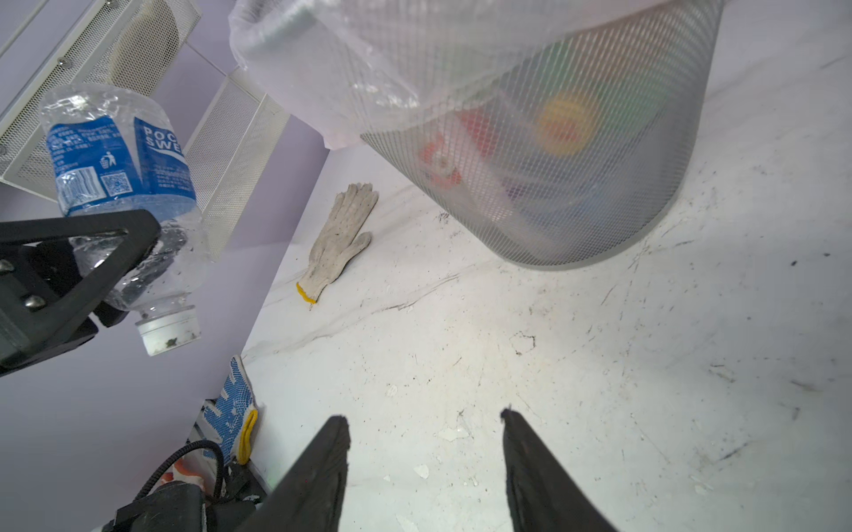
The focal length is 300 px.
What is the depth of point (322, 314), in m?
0.493
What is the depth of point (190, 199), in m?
0.222
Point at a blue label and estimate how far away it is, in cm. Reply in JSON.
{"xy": [93, 163], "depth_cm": 18.2}
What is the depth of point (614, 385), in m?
0.235
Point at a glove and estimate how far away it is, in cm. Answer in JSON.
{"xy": [338, 246], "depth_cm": 52.9}
